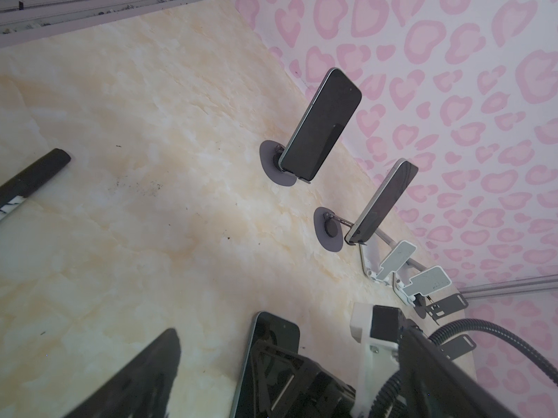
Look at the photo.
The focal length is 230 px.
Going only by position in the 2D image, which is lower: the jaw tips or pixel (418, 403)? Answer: Pixel (418, 403).
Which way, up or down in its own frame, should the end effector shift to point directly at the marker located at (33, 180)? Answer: Up.
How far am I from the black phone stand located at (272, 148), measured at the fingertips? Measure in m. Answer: 0.354 m.
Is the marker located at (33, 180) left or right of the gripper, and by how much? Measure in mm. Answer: 202 mm to the left.
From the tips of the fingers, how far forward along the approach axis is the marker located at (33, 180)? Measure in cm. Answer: 11.1 cm.
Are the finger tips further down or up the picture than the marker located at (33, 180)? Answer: Down.
